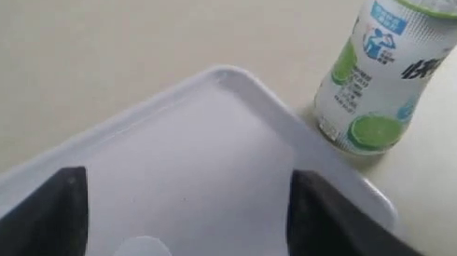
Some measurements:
**Would going 40 centimetres forward take the gripper's fingertips beyond the tray at (190,168)? Return a boolean.**
True

**Should the label at (397,46) be moved right or left so that it lands in the horizontal middle of the photo?**
left

**Which way along the image's horizontal axis does the label at (397,46) need to go to meet the tray at (190,168)? Reply with left or right.**
left

**To get to the label at (397,46), does the tray at (190,168) need to travel up or down in the frame?**
up

